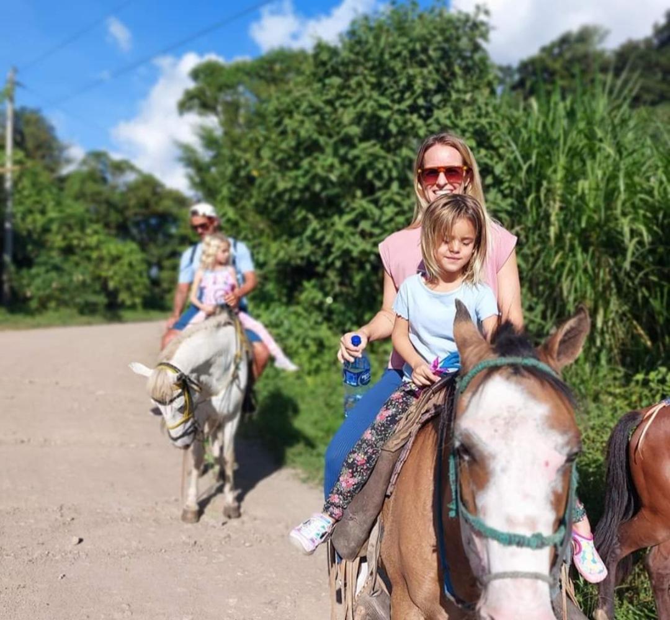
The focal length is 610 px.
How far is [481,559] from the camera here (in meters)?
1.63

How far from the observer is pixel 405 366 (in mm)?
2820

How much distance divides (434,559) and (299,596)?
2038 mm

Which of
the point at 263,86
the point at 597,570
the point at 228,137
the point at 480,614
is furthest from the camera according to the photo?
the point at 263,86

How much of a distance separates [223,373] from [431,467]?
333 centimetres

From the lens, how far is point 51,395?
8141mm

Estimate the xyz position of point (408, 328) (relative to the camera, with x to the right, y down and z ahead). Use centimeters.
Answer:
(32, 8, 267)

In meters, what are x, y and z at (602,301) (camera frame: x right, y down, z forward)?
(2.56, -0.08, 5.84)

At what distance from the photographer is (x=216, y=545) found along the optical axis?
458 centimetres

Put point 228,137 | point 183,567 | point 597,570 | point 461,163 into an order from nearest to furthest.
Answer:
point 597,570 → point 461,163 → point 183,567 → point 228,137

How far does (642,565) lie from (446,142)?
9.67ft

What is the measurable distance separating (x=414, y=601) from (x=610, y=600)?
65.2 inches

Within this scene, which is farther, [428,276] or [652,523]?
[652,523]

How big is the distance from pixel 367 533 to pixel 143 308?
79.8ft

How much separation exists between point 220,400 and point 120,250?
62.5ft

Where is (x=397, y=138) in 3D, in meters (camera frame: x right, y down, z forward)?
(0.82, -2.22, 7.91)

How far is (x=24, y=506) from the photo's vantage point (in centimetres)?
484

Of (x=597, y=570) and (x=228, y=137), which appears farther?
(x=228, y=137)

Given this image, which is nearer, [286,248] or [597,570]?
[597,570]

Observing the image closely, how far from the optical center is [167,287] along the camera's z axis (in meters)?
28.5

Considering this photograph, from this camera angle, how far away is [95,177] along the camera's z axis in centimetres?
2973

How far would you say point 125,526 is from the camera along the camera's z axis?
471cm

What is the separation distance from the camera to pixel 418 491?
7.48 feet
